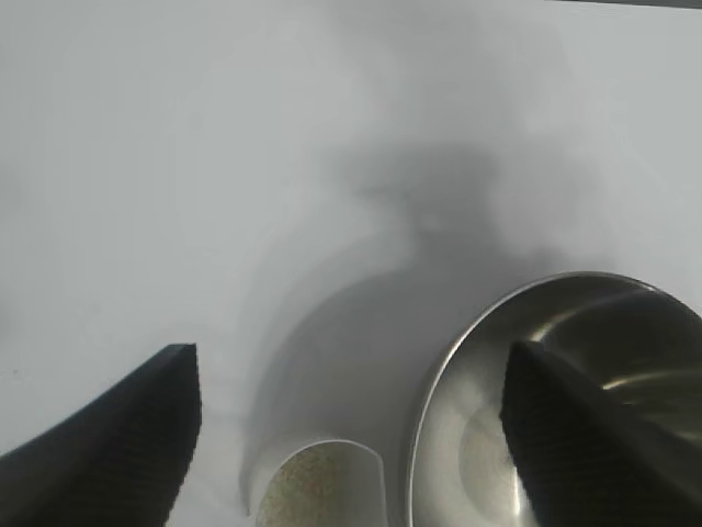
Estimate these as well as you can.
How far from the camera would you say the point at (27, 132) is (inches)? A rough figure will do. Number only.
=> 13
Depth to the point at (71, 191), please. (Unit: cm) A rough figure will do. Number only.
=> 32
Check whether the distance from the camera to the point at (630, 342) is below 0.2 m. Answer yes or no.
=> No.
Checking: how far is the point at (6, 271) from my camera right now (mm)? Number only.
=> 306
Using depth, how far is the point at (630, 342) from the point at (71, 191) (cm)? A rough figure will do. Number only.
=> 34
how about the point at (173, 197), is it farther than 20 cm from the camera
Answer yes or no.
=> Yes.
